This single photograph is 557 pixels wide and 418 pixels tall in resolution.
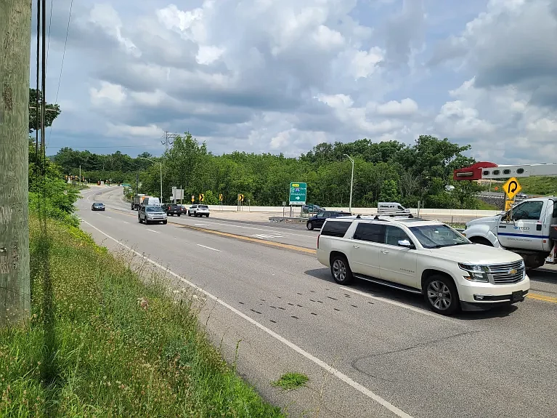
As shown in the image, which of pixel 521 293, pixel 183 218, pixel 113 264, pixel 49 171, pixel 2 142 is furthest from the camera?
pixel 183 218

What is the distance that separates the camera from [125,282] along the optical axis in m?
7.12

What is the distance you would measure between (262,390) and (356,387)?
108cm

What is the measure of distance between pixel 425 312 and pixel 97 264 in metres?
6.43

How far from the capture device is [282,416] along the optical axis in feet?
12.8

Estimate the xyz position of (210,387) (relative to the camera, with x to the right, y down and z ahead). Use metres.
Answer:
(-0.65, 1.73, 4.07)

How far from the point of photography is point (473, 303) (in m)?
7.25

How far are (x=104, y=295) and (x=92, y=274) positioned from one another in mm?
1423

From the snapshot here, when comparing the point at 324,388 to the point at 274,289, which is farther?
the point at 274,289

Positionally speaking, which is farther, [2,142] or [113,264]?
[113,264]

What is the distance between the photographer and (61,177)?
30.2 metres

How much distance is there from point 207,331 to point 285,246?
12765 millimetres

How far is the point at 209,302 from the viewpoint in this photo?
343 inches

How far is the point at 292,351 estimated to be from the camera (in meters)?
5.98

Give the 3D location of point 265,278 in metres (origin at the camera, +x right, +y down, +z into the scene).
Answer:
(-0.36, 1.87, 11.42)

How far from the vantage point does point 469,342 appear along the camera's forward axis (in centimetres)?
627

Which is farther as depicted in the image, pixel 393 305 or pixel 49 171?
pixel 49 171

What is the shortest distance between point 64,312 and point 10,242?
115cm

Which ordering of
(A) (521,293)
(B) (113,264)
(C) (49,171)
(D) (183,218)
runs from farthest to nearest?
(D) (183,218) → (C) (49,171) → (B) (113,264) → (A) (521,293)

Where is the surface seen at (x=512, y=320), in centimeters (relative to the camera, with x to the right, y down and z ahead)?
(408, 195, 733)

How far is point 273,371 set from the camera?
209 inches

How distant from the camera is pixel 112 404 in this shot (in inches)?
129

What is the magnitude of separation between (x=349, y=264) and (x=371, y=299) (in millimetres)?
1419
